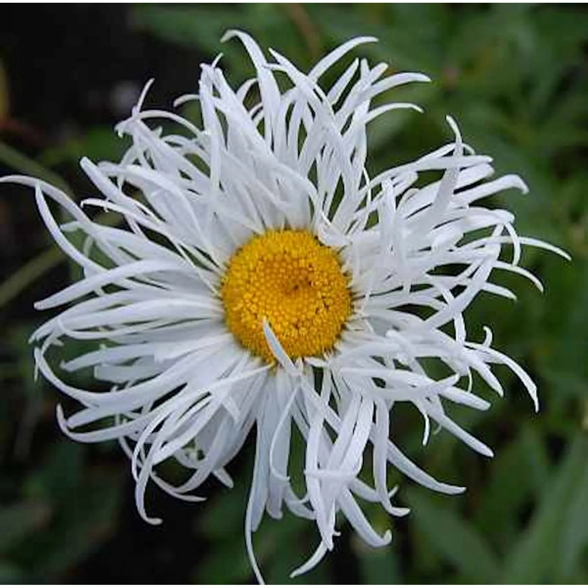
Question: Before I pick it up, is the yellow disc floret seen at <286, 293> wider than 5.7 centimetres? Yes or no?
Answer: no

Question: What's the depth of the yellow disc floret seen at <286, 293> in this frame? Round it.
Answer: 0.35 metres

